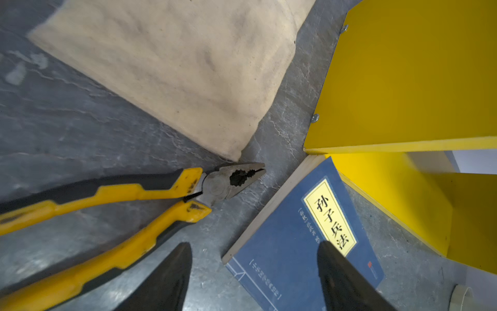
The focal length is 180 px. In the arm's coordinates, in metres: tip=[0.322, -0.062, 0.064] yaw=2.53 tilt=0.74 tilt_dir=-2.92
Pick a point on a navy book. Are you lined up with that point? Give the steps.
Navy book: pixel (273, 264)
Where the gripper would land if lowered vertically: (214, 224)
Gap right in the image ~ 0.051 m
Gap up in the image ~ -0.039 m
Image right, in the arm's axes = (cos(yaw), sin(yaw)) = (cos(2.53), sin(2.53)) = (-0.819, 0.574)
Image up, in the arm's axes = (-sin(yaw), cos(yaw)) = (-0.574, -0.819)
Move = gap right * image right + gap up * image up = 0.051 * (-0.819, 0.574) + (-0.039) * (-0.574, -0.819) = (-0.019, 0.061) m
New position = tip + move = (0.322, -0.062) + (-0.019, 0.061) = (0.303, -0.001) m
Distance to move = sqrt((-0.019)**2 + 0.061**2) = 0.064 m
Lined up (within 0.02 m)? 0.064 >= 0.02, so no
